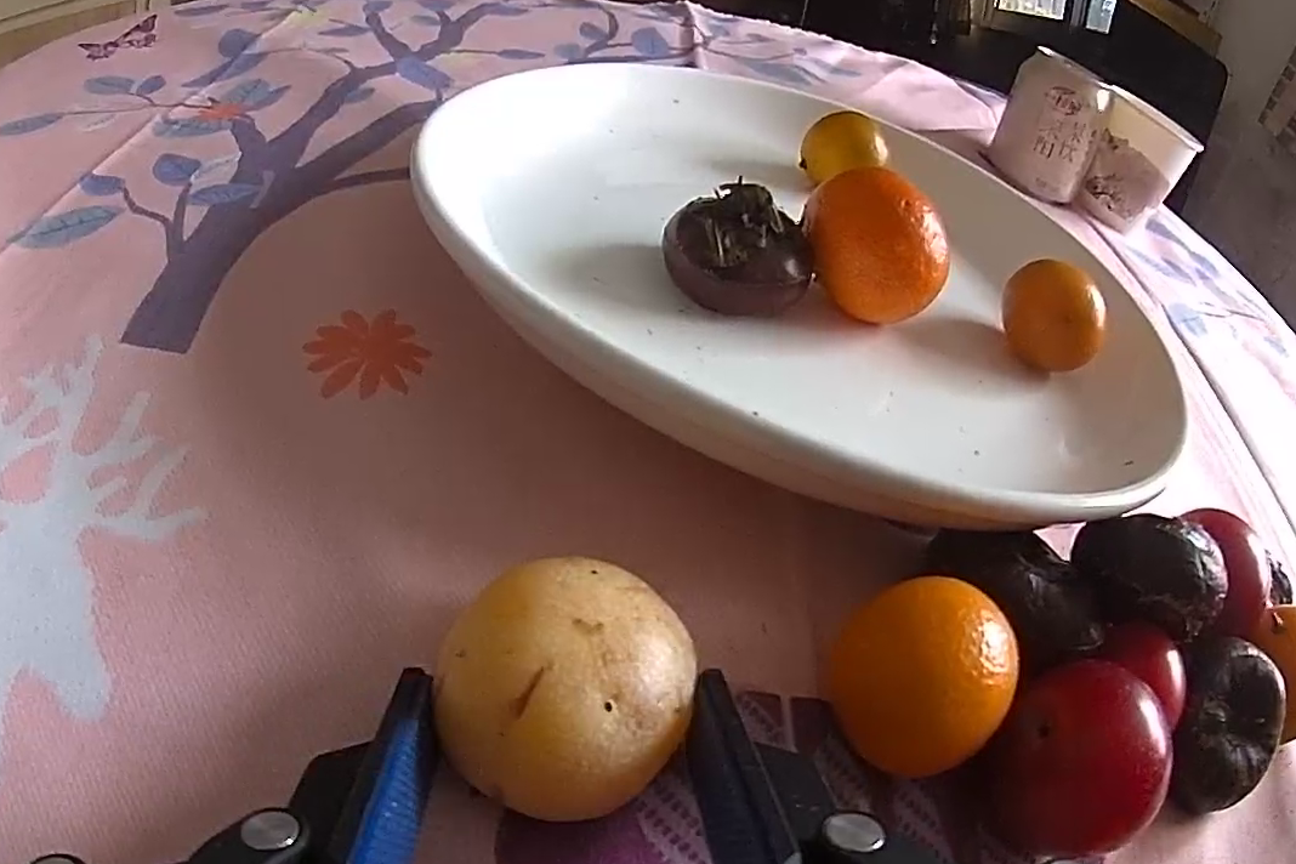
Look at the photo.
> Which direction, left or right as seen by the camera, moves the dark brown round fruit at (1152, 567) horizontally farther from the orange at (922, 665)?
Right.
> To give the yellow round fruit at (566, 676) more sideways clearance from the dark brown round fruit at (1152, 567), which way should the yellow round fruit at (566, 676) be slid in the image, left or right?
Left.
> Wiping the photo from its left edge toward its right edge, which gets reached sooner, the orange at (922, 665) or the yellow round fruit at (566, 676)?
The yellow round fruit.
